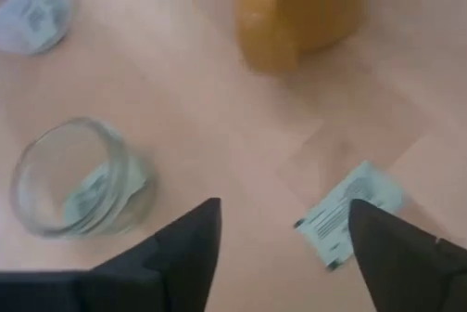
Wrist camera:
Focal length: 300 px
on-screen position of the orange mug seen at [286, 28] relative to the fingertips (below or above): above
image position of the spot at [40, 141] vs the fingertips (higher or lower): higher
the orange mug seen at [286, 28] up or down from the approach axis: up
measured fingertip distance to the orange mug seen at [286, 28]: 9.5 cm
